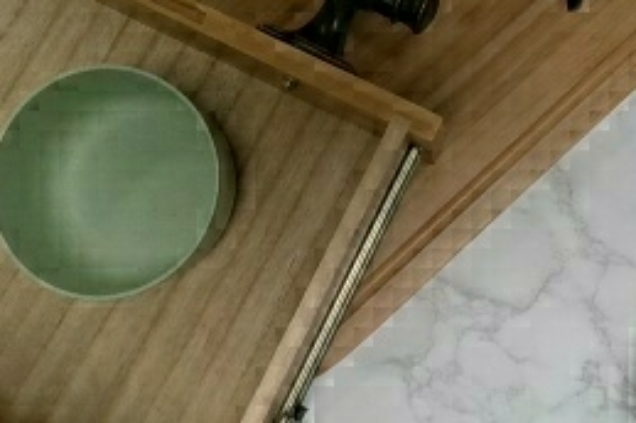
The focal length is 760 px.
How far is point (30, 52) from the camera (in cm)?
43.8
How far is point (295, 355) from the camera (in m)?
0.340
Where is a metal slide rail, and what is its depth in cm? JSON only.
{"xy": [357, 279], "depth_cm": 37.2}
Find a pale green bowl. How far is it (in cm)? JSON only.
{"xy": [106, 180], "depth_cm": 42.5}
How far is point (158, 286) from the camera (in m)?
0.422
